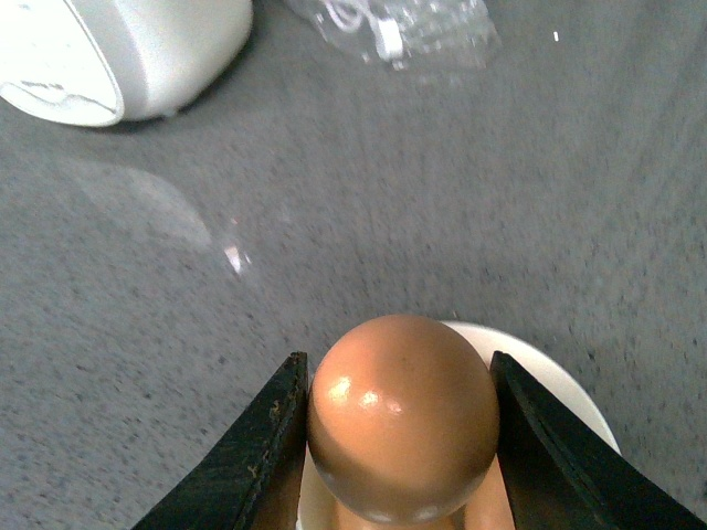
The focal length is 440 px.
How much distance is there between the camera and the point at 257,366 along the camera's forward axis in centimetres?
24.4

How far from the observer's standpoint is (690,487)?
0.612 feet

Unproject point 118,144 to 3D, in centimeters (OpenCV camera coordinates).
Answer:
(-20.6, -11.1, 38.2)

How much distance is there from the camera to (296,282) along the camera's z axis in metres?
0.274

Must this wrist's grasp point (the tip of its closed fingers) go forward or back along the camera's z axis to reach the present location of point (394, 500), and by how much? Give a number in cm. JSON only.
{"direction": "back", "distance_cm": 1.7}

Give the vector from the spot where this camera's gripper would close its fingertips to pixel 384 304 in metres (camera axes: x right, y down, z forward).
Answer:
(0.010, -0.003, 0.156)

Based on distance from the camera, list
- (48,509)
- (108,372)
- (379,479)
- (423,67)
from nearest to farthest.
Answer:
1. (379,479)
2. (48,509)
3. (108,372)
4. (423,67)

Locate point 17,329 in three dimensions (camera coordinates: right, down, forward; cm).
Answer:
(-21.7, 3.8, 28.1)

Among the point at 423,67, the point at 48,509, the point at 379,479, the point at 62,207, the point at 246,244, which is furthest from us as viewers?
the point at 423,67

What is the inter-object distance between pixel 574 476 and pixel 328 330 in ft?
0.631

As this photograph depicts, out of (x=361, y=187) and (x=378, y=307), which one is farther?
(x=361, y=187)

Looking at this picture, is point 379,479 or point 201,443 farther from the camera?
point 201,443

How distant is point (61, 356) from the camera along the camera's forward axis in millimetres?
265

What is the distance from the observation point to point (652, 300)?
23.7cm

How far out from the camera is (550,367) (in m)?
0.176

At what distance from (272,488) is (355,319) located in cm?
18.4

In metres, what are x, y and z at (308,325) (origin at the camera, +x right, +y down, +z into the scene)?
(-0.026, 0.032, 0.255)

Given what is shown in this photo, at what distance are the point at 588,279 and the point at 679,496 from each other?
11.1 centimetres

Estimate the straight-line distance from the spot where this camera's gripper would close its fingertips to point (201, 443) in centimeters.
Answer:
16.4

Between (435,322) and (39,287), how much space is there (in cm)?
30.9

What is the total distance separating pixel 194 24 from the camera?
0.344m

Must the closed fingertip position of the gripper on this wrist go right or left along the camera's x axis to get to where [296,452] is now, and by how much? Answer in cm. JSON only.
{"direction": "left", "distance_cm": 1.9}

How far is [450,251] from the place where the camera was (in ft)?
0.896

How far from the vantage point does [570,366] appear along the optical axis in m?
0.222

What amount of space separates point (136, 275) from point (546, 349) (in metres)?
0.258

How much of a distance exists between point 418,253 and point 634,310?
12.3 cm

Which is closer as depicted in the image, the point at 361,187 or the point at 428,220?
the point at 428,220
